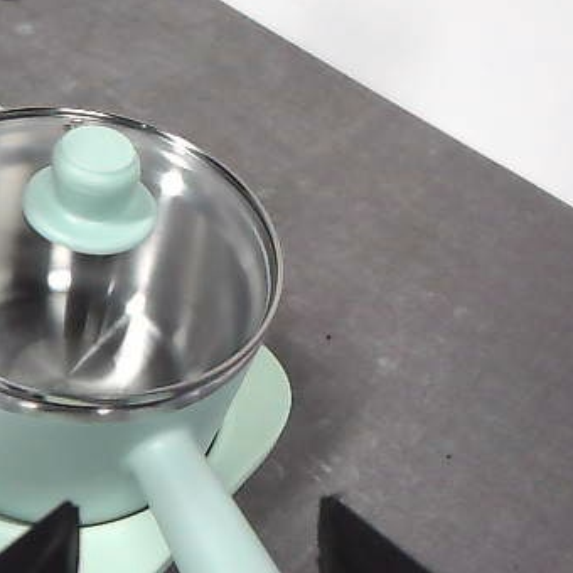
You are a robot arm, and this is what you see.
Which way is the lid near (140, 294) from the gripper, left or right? Left.
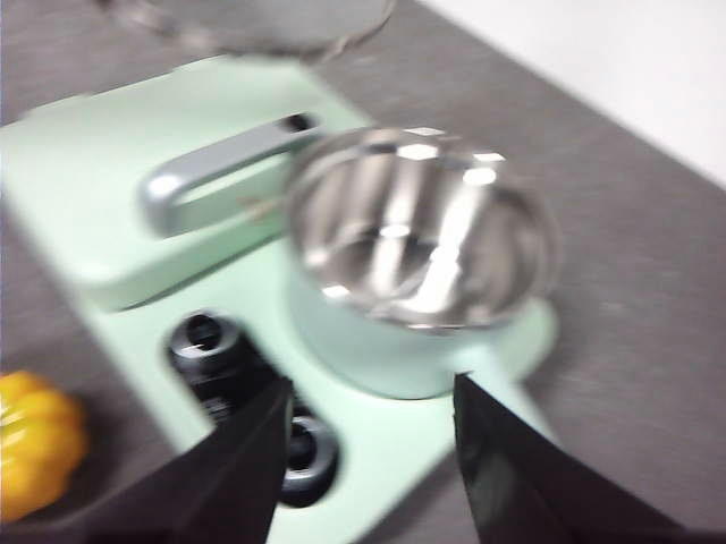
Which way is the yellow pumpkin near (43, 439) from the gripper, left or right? Left.
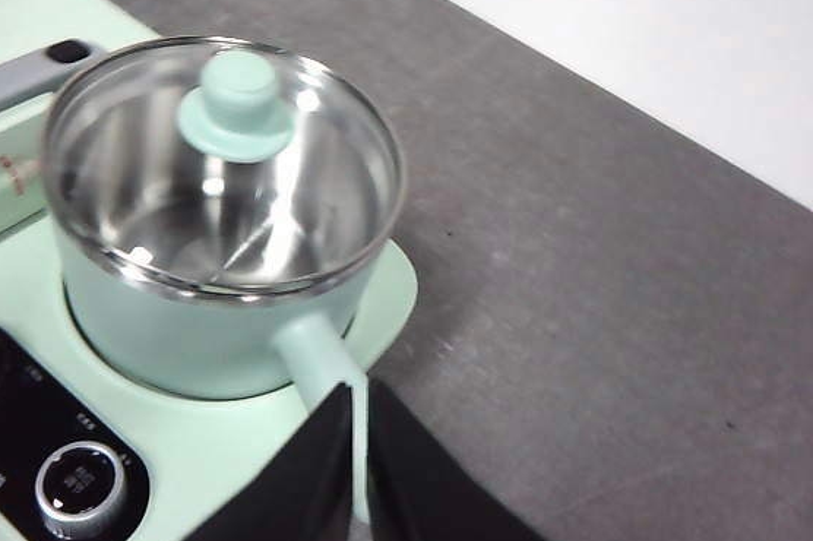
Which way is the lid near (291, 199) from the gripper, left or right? Left.
